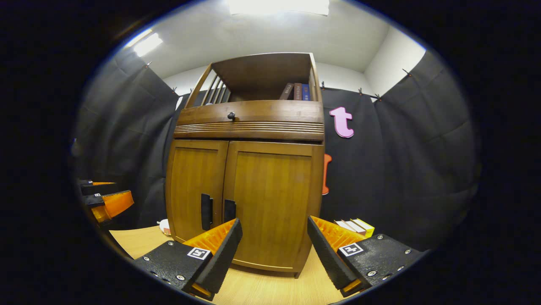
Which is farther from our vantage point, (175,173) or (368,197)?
(368,197)

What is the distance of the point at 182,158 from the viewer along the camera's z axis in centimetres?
43.3

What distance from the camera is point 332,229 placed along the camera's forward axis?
10.6 centimetres

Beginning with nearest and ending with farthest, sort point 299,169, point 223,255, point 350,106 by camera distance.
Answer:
1. point 223,255
2. point 299,169
3. point 350,106

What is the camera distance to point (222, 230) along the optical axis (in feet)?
0.376

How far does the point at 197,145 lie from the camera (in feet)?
1.404

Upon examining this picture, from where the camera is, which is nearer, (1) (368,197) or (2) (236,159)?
(2) (236,159)

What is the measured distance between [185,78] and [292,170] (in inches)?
98.89

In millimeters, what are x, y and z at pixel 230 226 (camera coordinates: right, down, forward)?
(-46, 89, 129)

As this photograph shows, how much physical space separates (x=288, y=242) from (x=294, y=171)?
248 mm

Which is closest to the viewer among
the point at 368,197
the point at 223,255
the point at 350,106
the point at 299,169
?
the point at 223,255

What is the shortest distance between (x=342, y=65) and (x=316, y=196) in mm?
2213

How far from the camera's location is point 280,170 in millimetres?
374

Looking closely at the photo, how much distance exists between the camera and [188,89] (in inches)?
58.95

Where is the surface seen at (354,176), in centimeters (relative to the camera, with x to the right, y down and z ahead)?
(56.5, 15.8, 79.5)

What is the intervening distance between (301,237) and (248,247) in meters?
0.179

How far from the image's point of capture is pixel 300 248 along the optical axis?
12.66 inches

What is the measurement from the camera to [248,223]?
0.361 meters

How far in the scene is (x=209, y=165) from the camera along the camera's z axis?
0.409m

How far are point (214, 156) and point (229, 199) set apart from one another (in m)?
0.159

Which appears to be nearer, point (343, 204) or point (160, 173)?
point (343, 204)

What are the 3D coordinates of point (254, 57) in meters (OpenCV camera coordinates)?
(-0.098, -0.636, 0.578)

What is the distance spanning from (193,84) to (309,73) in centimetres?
176.7
